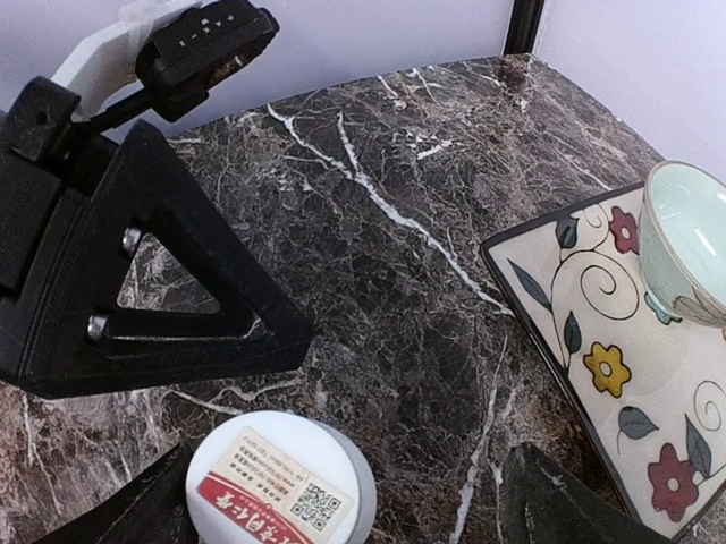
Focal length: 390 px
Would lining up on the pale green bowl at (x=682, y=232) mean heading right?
Yes
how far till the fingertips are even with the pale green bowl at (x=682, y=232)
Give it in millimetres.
Around 128 mm forward.
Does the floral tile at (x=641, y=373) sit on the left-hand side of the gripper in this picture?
No
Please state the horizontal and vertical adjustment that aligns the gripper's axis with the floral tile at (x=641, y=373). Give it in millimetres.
Go 169 mm right and 44 mm down.
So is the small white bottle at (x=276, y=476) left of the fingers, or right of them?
My answer: left.
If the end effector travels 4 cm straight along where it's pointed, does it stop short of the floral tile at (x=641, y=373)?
Yes
